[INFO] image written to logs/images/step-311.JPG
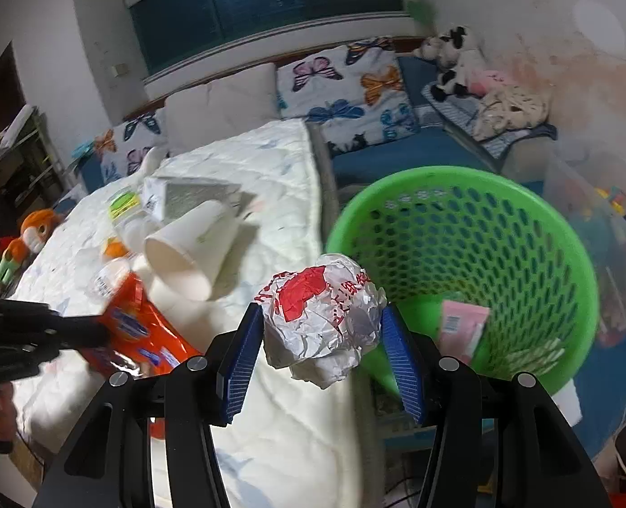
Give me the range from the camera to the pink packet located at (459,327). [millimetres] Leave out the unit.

355

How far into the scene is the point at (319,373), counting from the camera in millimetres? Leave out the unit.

114

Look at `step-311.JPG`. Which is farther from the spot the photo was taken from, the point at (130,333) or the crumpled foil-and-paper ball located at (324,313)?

point at (130,333)

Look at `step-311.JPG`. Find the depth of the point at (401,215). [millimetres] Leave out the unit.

315

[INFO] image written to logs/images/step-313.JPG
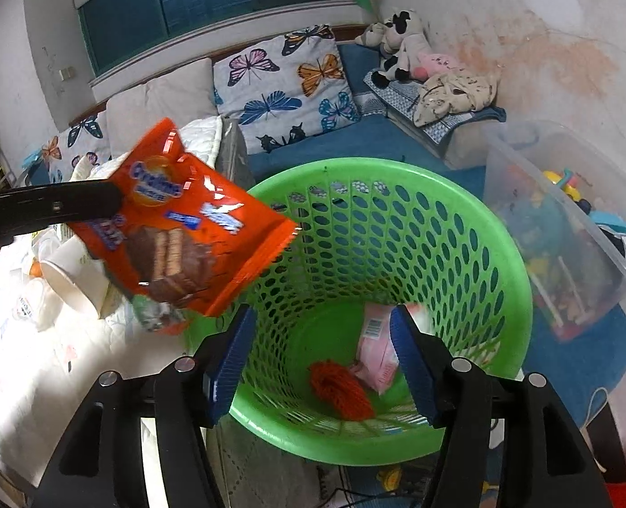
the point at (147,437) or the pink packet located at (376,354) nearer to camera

point at (147,437)

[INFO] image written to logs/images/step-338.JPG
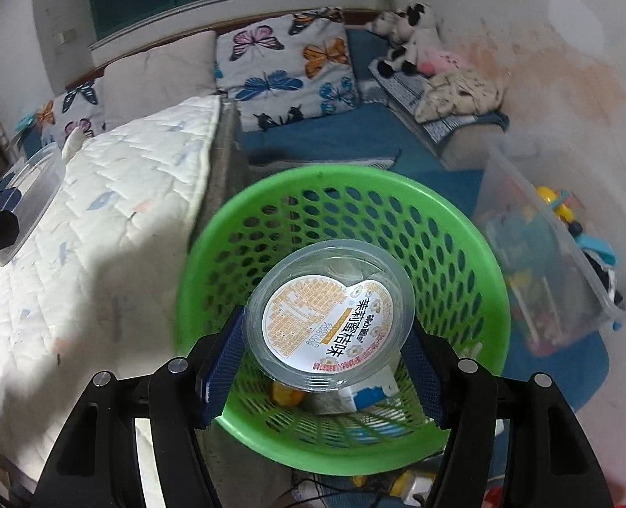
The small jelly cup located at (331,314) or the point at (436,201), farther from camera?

point at (436,201)

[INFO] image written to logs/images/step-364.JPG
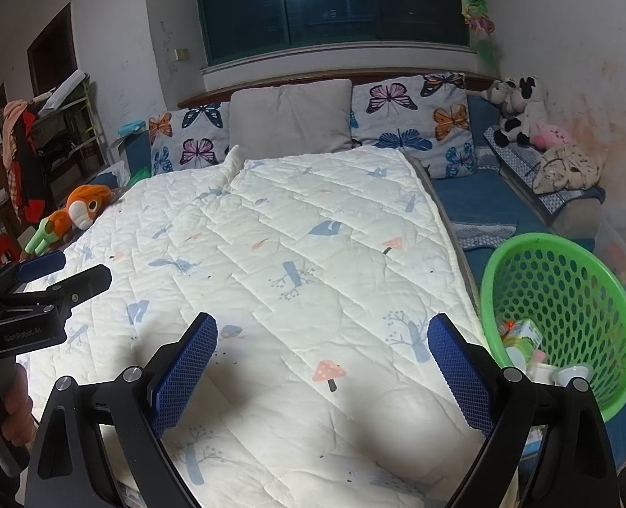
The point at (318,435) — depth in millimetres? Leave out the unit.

183

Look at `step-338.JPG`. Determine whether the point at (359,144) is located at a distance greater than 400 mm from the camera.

yes

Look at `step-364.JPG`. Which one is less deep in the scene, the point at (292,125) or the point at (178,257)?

point at (178,257)

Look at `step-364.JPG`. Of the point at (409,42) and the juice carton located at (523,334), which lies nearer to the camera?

juice carton located at (523,334)

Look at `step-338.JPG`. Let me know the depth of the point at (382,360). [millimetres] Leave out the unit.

91

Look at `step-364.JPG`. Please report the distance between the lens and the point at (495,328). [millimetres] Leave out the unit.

212

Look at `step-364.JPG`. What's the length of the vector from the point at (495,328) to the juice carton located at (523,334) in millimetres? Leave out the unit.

196

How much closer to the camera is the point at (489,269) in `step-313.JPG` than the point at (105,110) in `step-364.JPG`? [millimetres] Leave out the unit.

1151

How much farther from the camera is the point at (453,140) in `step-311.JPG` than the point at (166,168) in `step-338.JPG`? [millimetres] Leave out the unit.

671

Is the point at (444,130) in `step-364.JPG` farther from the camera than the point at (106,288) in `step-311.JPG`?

yes

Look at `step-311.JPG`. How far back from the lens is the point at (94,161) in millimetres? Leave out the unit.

1244

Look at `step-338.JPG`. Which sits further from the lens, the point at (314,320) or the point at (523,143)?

point at (523,143)

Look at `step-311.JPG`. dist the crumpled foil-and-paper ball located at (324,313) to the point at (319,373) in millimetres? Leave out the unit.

33

